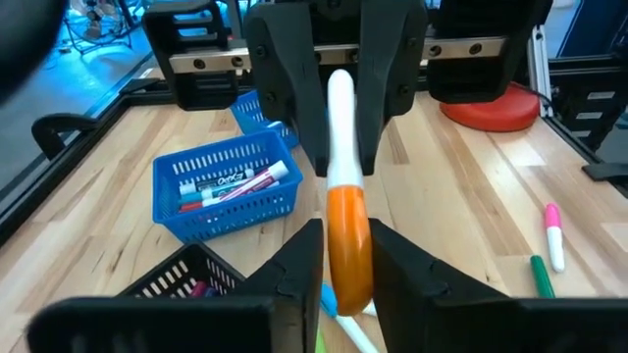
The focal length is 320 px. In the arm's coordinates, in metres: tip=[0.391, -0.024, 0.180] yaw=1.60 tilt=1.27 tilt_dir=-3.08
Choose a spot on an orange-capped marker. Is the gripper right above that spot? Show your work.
Orange-capped marker: at (347, 219)
Going straight down, the gripper lands at: (345, 235)
Gap right in the image: about 0.001 m
Gap up in the image: about -0.005 m (measured parallel to the ground, though from here the point appears above the landing spot)
Image right, in the arm's axes = (cos(yaw), sin(yaw)) = (cos(1.60), sin(1.60)) = (-0.029, 1.000)
Image up, in the arm's axes = (-sin(yaw), cos(yaw)) = (-1.000, -0.029)
Move = gap right * image right + gap up * image up = 0.001 * (-0.029, 1.000) + (-0.005) * (-1.000, -0.029) = (0.005, 0.001) m
Goal = tip + move = (0.391, -0.024) + (0.005, 0.001) = (0.396, -0.023) m
Distance to move = sqrt(0.005^2 + 0.001^2) = 0.005 m
Lined up (within 0.02 m)? 0.005 < 0.02, so yes
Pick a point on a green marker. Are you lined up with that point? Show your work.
Green marker: at (542, 277)
Going straight down, the gripper lands at: (345, 235)
Gap right in the image: about 0.176 m
Gap up in the image: about 0.099 m (measured parallel to the ground, though from here the point appears below the landing spot)
Image right, in the arm's axes = (cos(yaw), sin(yaw)) = (cos(1.60), sin(1.60)) = (-0.029, 1.000)
Image up, in the arm's axes = (-sin(yaw), cos(yaw)) = (-1.000, -0.029)
Move = gap right * image right + gap up * image up = 0.176 * (-0.029, 1.000) + 0.099 * (-1.000, -0.029) = (-0.104, 0.173) m
Goal = tip + move = (0.391, -0.024) + (-0.104, 0.173) = (0.287, 0.149) m
Distance to move = sqrt((-0.104)^2 + 0.173^2) = 0.202 m
Lined up (within 0.02 m)? 0.202 >= 0.02, so no
